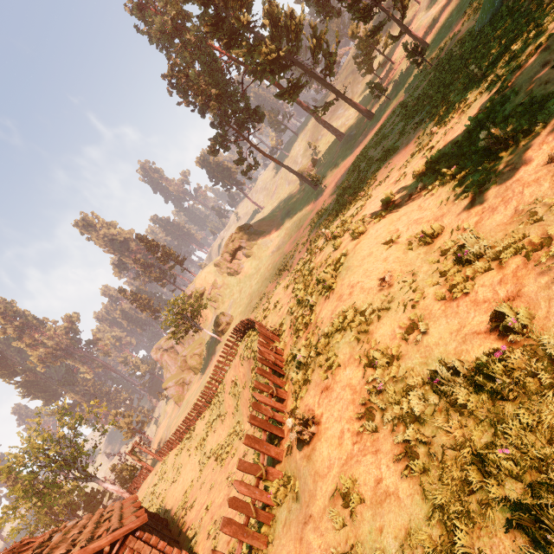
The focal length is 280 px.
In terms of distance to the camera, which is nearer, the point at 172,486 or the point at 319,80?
the point at 172,486

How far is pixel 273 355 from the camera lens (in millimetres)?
11273

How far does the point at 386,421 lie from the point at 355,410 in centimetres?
98

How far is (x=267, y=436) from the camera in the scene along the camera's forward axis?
31.5ft

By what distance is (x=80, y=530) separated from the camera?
14.6 meters

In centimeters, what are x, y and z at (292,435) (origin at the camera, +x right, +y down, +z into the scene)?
(35, 366, 639)

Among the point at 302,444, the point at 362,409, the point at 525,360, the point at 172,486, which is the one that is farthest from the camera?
the point at 172,486

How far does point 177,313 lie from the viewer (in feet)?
139

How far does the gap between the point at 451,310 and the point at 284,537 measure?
6.09m

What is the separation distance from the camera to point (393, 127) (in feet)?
84.0

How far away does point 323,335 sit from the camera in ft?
28.3

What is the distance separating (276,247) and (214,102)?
79.1 feet

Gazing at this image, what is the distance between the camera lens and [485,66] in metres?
12.9

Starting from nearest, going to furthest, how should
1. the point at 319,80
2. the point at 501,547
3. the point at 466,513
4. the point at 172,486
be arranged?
the point at 501,547, the point at 466,513, the point at 172,486, the point at 319,80

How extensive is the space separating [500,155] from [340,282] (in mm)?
5513

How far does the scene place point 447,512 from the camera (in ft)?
11.7

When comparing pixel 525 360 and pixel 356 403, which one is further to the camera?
pixel 356 403

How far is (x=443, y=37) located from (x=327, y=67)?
51.0 ft

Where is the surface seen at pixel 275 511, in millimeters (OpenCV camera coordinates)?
(-32, 5845, 6914)

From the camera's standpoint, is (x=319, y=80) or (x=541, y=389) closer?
(x=541, y=389)

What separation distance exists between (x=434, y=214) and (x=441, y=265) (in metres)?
2.68

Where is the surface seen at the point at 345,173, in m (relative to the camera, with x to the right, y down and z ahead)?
(8.82, -13.26, 35.50)

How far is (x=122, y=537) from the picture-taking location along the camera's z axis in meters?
11.6
